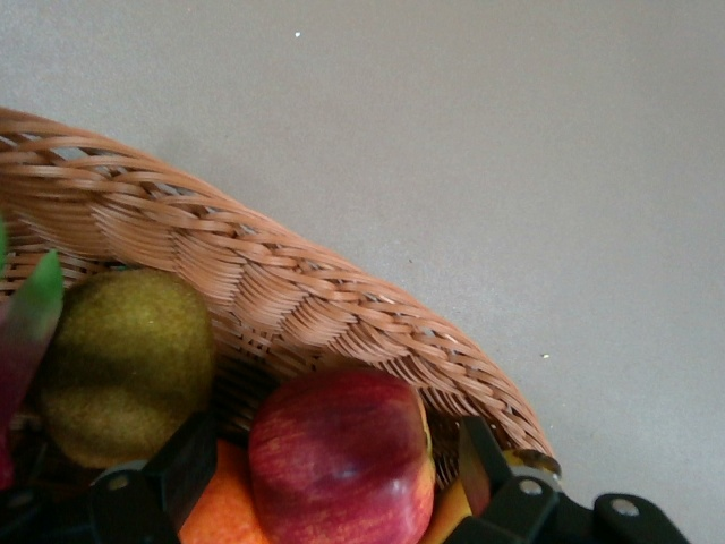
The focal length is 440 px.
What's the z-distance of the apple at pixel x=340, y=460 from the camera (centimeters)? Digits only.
13.6
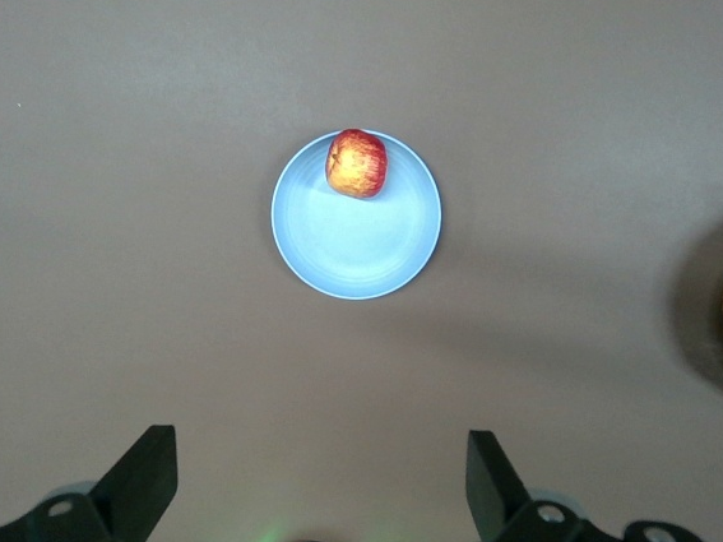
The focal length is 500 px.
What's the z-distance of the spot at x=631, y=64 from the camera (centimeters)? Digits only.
56.7
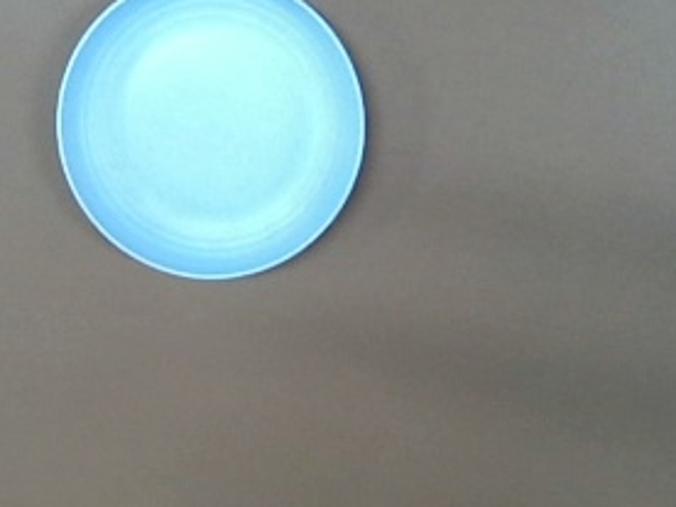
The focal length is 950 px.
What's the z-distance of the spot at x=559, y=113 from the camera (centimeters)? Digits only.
64.5
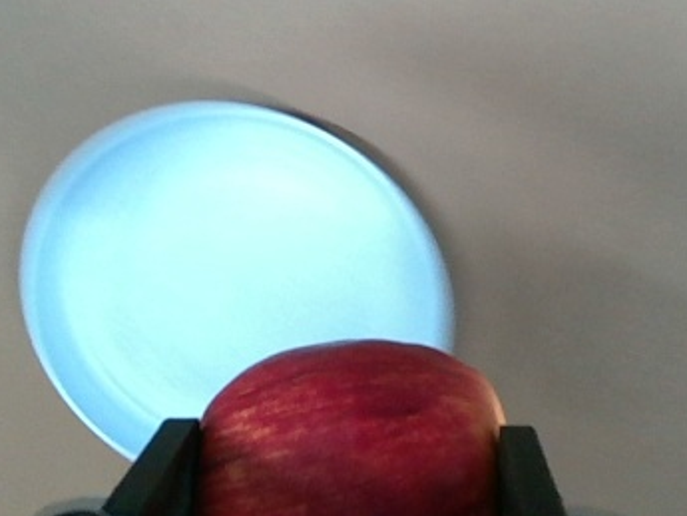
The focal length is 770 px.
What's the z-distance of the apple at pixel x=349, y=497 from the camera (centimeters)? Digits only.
13.3
